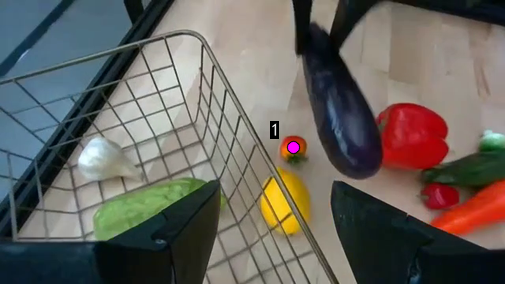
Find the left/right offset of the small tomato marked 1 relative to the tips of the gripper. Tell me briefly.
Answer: About 0.035 m to the right, I think.
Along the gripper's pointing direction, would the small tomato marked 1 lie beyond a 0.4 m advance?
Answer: No.
